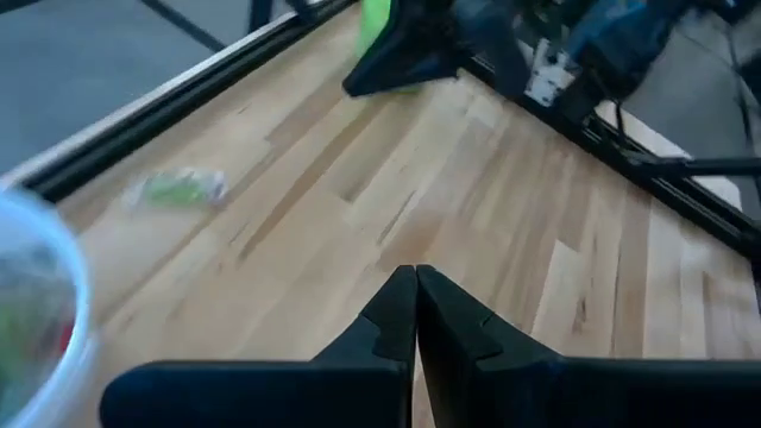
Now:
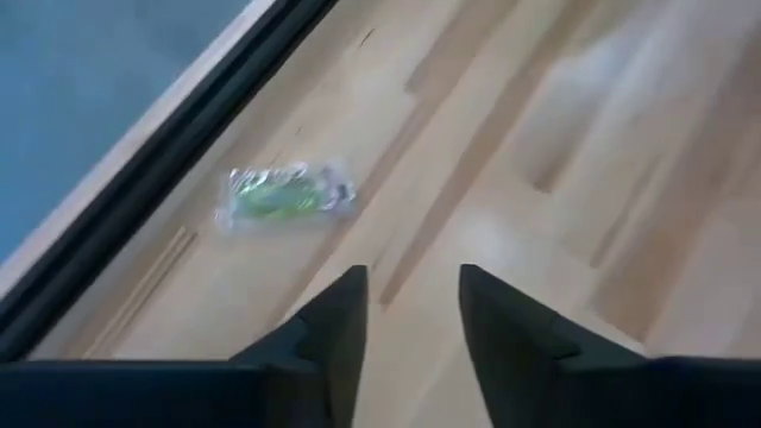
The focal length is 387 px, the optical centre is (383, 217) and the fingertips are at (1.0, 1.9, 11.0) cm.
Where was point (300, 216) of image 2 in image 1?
[186, 202]
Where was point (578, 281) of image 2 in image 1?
[368, 252]
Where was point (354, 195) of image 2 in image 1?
[226, 194]
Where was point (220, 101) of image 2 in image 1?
[143, 126]
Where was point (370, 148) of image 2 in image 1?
[239, 168]
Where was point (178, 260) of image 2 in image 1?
[95, 219]
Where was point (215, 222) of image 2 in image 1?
[123, 200]
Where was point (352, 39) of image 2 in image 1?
[234, 109]
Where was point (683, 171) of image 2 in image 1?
[427, 201]
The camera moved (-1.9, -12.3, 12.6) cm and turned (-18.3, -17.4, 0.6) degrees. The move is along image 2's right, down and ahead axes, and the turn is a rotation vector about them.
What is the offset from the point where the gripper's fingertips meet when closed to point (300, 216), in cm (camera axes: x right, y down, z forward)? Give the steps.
Same point in image 1: (186, 202)
Lens distortion: small
Corrected for the turn = (186, 202) rotated by (18.3, 17.4, -0.6) degrees = (310, 81)
Parallax in y = 81 − 216 = -135 px
Pixels from centre = 81 − 217 = -136 px
Depth = (focal length × move down − pixels from centre × move ahead) / parallax = (387 × (-12.3) − (-136) × 12.6) / (-135) = (-4760.1 − (-1713.6)) / (-135) = -3046.5 / (-135) = 22.6 cm
Right of the camera = (x − centre x) × depth / focal length = (300 − 383) × 22.6 / 387 = -4.8 cm
Down from the camera = (y − centre y) × depth / focal length = (216 − 217) × 22.6 / 387 = -0.1 cm
Offset = (right, down, depth) − fingertips = (-4.8, -0.1, 22.6) − (1.0, 1.9, 11.0) = (-5.8, -2.0, 11.6) cm
Would the fingertips close on that exact spot? no
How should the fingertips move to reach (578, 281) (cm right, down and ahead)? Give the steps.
Same point in image 1: (368, 252)
Lens distortion: small
Corrected for the turn = (368, 252) rotated by (18.3, 17.4, -0.6) degrees = (490, 124)
Parallax in y = 124 − 281 = -157 px
Pixels from centre = 124 − 217 = -93 px
Depth = (focal length × move down − pixels from centre × move ahead) / parallax = (387 × (-12.3) − (-93) × 12.6) / (-157) = (-4760.1 − (-1171.8)) / (-157) = -3588.3 / (-157) = 22.9 cm
Right of the camera ≈ 11.7 cm
Down from the camera ≈ 3.8 cm
Offset = (right, down, depth) − fingertips = (11.7, 3.8, 22.9) − (1.0, 1.9, 11.0) = (10.7, 1.9, 11.9) cm
Would the fingertips close on that exact spot? no
